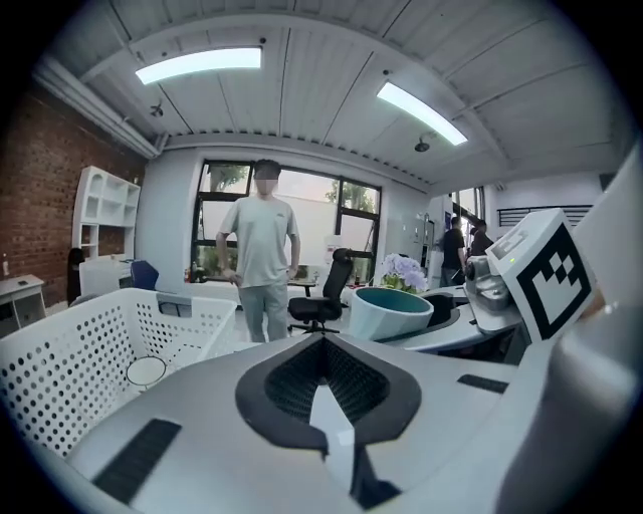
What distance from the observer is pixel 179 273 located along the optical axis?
1.950m

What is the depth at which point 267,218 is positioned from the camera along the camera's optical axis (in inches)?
41.17

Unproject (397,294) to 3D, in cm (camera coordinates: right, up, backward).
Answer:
(9.1, -4.1, -16.7)

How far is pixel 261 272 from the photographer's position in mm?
1039

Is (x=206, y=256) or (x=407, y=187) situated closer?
(x=206, y=256)

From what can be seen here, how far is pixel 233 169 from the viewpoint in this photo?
228.8 cm

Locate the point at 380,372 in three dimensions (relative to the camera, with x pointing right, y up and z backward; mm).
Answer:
(30, -58, -64)

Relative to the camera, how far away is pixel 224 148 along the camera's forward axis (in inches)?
76.08

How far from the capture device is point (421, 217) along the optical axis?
2.543 m

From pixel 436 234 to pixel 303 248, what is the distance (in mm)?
2735

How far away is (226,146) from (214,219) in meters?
1.285

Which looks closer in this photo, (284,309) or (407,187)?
(284,309)

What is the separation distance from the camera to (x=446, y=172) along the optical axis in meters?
2.233

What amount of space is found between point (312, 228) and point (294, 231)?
1.634m

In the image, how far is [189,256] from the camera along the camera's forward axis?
2136 millimetres

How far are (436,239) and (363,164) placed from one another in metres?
2.113

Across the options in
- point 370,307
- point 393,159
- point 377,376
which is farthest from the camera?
point 393,159
